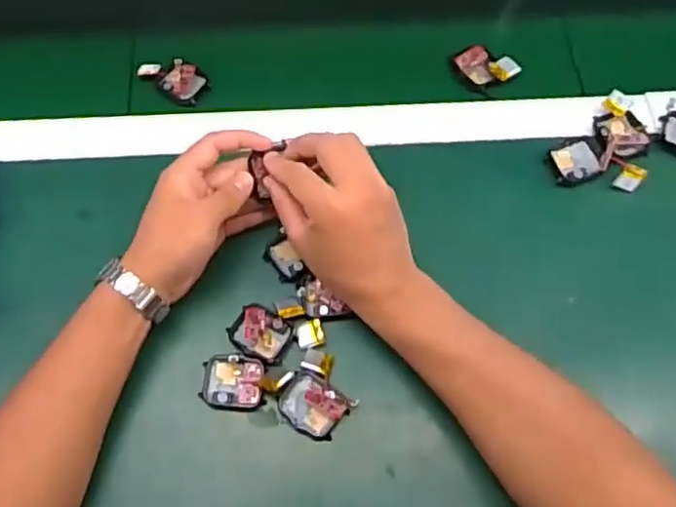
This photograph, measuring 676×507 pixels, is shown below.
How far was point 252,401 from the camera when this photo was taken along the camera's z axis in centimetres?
46.6

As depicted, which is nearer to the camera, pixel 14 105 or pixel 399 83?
pixel 14 105

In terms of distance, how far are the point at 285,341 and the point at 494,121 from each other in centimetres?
27.0

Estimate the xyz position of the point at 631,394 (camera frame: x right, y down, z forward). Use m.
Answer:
(0.221, 0.106, 0.502)

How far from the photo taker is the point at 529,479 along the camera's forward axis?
406mm

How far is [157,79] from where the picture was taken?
574mm

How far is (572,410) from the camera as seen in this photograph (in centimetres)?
39.9

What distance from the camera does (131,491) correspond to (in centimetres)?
44.2

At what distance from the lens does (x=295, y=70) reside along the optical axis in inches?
33.62

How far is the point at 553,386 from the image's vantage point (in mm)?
407

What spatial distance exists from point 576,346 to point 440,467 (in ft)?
0.490

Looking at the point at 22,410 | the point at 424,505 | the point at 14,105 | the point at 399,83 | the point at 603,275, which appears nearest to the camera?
the point at 22,410

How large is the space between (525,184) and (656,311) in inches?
5.54

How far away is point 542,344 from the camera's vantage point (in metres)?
0.514

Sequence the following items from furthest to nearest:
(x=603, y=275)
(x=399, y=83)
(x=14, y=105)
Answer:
1. (x=399, y=83)
2. (x=14, y=105)
3. (x=603, y=275)

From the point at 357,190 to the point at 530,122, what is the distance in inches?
8.68

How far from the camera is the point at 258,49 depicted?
2.734 feet

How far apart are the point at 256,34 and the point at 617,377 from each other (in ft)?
1.924

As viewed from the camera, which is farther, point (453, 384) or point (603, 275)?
point (603, 275)

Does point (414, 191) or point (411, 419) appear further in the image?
point (414, 191)

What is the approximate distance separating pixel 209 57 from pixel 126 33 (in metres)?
0.104

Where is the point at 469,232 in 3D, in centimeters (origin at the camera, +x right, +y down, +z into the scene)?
(10.7, -1.7, 53.5)

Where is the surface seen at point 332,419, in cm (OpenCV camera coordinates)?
(-0.4, 11.7, 45.8)
